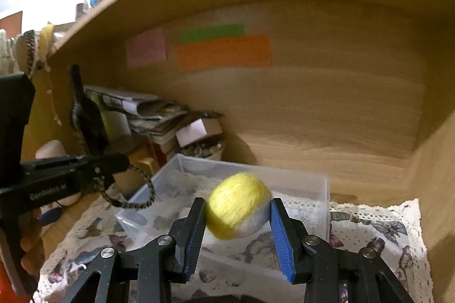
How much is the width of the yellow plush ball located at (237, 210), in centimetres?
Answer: Approx. 4.4 centimetres.
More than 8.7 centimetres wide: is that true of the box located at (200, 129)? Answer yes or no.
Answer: No.
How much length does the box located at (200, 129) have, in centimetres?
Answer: Approx. 9.4 centimetres.
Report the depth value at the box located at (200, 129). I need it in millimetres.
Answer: Approx. 364 millimetres.
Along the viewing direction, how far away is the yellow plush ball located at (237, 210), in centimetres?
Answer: Approx. 10.7 centimetres.
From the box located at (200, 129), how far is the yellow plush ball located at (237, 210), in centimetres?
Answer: Approx. 27.9 centimetres.
